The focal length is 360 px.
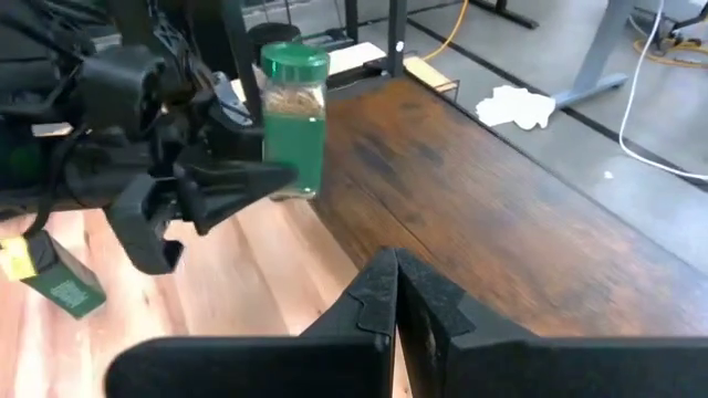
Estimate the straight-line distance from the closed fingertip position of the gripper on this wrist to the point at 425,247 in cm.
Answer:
18.1

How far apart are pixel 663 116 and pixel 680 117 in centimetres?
8.6

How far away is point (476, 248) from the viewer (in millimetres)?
282

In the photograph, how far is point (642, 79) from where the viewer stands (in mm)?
2214

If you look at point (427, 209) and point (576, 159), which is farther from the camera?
point (576, 159)

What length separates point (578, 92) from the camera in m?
1.995

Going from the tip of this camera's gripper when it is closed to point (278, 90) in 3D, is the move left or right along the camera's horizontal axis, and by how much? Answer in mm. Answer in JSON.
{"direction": "left", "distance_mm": 63}

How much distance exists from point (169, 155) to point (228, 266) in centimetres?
20.2

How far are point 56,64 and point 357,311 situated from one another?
27.8 cm

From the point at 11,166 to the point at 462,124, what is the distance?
0.371 metres

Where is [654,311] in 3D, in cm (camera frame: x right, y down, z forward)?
(19.9, 7.5, 24.2)

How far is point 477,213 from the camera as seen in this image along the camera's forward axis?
30.6 cm

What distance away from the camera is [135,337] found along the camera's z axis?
1.155 feet

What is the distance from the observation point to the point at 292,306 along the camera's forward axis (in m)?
0.371

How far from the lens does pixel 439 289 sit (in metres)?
0.076

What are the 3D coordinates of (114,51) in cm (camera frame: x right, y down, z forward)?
(-15.8, -9.5, 22.7)

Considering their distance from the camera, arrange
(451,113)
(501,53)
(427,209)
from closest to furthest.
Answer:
(427,209), (451,113), (501,53)

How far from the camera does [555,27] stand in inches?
106.90

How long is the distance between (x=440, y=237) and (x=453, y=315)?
231 millimetres

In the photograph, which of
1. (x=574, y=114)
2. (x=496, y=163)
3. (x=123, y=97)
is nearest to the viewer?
(x=123, y=97)

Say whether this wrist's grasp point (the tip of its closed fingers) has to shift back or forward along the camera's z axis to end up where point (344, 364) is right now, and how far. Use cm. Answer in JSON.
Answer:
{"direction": "back", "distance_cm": 7.4}

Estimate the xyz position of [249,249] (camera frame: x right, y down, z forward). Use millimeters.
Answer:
(-131, 57, 421)

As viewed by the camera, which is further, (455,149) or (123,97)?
(455,149)

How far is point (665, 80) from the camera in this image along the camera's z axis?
2.195 metres

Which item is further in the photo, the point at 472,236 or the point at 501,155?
the point at 501,155

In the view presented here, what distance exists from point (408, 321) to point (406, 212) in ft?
0.751

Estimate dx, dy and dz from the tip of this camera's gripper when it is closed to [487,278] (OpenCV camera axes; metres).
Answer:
(0.082, 0.038, 0.154)
